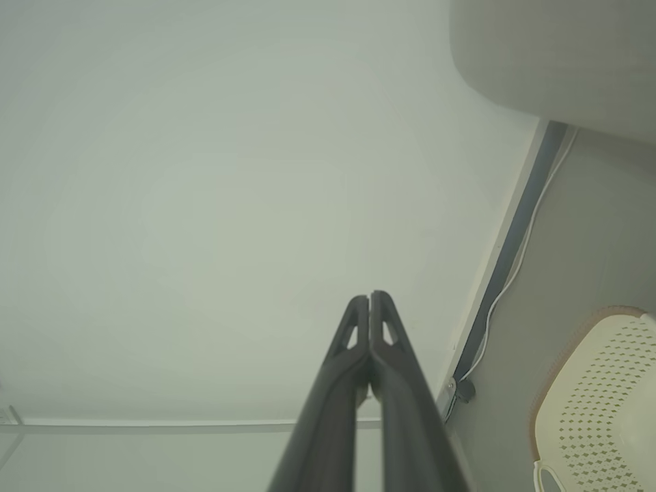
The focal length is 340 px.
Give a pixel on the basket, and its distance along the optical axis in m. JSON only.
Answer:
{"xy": [614, 383], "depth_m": 0.443}

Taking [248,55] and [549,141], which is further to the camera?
[549,141]

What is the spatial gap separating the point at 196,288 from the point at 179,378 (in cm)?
30.9

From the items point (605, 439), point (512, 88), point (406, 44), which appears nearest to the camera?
point (512, 88)

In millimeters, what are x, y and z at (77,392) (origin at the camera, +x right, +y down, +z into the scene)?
(-683, 400, 937)

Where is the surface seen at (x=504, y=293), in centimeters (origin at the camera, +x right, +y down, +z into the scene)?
(46.8, 12.5, 84.7)

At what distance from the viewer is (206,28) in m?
0.592

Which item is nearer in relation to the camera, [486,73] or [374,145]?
[486,73]

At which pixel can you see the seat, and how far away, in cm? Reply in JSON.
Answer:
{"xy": [648, 76], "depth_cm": 16.7}

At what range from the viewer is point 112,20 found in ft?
1.897

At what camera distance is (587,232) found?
0.595 metres

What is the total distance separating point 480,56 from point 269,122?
16.06 inches

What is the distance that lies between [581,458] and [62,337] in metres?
1.118

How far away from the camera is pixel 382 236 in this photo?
784 mm

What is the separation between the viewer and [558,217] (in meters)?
0.678

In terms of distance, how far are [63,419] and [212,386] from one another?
44.2 centimetres

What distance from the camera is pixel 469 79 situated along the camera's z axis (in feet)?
1.511

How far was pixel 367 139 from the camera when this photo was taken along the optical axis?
2.249ft

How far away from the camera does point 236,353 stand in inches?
35.90
